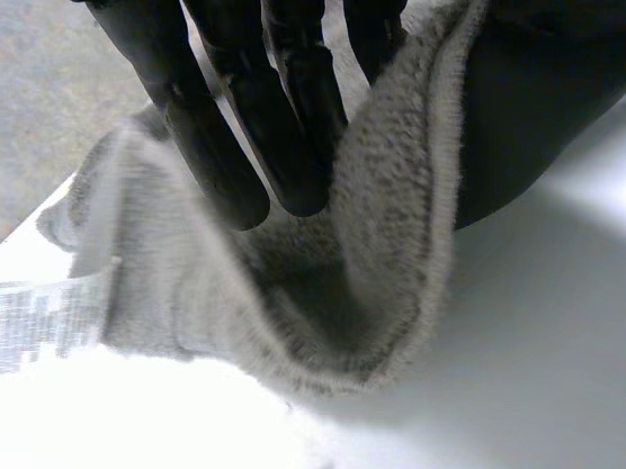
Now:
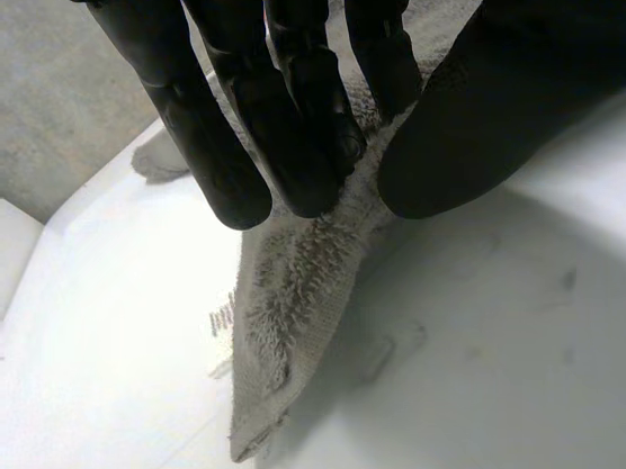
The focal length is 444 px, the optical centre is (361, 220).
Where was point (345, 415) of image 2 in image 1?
out of view
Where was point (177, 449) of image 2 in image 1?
out of view
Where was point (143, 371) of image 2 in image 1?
out of view
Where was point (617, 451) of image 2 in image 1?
out of view
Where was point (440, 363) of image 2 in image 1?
out of view
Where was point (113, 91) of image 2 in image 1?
[28, 142]
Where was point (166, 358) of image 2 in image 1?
out of view
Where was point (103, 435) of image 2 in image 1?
out of view
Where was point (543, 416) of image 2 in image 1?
out of view
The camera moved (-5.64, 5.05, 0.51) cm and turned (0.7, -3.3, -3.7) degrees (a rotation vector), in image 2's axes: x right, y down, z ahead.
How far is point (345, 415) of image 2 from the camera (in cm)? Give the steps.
In image 1: out of view, so can't triangulate
Estimated depth: about 11.7 cm
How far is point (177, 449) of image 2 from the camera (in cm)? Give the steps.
In image 1: out of view, so can't triangulate
Estimated depth: about 14.6 cm
